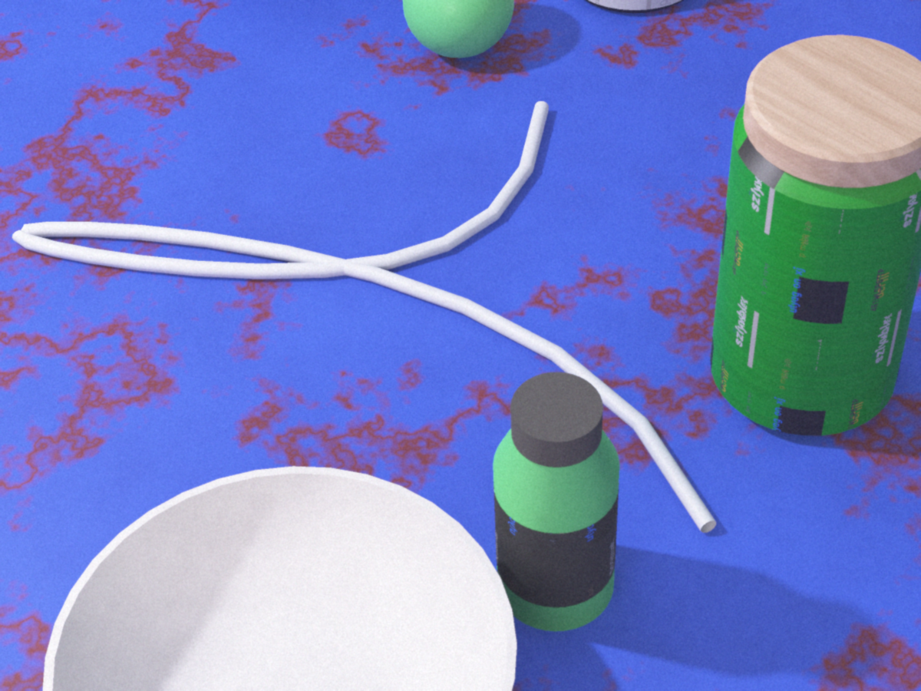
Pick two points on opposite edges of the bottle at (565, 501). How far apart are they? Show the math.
True size ≈ 4.1 cm
Edge pixels: (494, 501), (618, 501)
Apparent size = 618 − 494 = 124 px
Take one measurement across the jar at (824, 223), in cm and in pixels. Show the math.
True size ≈ 15.3 cm
Edge pixels: (803, 434), (843, 36)
Apparent size = √((843 − 803)² + (434 − 36)²) = 400 px
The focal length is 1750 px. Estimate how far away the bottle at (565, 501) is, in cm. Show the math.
Depth = focal length × true size / apparent size = 1750 × 4.1 / 124 = 57.9 cm
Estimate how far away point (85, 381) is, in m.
0.72
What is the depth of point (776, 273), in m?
0.62
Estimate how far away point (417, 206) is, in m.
0.78
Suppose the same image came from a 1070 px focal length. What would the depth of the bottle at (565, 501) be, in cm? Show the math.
Depth = focal length × true size / apparent size = 1070 × 4.1 / 124 = 35.4 cm
